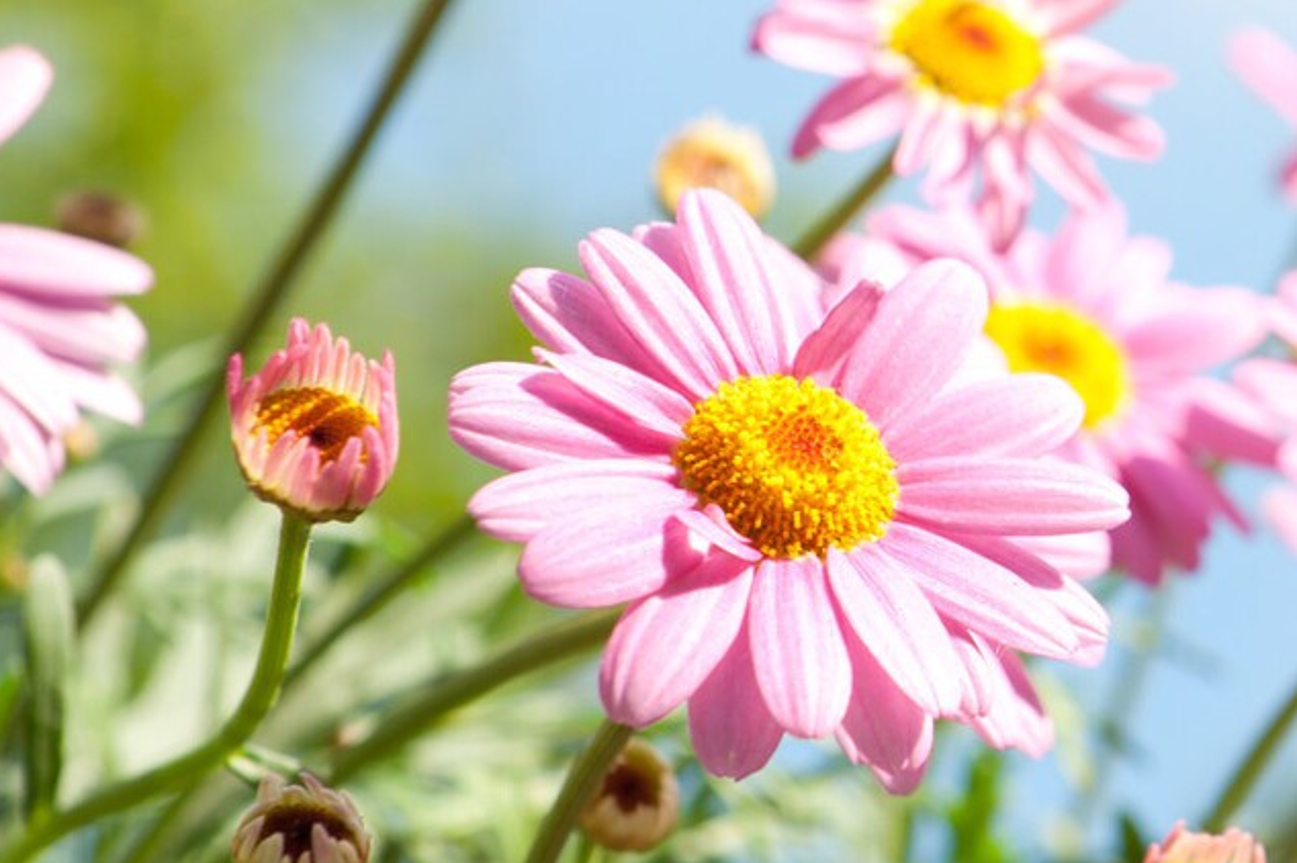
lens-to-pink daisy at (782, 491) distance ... 26.1 cm
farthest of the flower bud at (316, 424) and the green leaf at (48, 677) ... the green leaf
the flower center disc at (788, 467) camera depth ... 26.3 cm
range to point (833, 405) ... 26.8 cm
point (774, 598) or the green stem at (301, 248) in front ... point (774, 598)
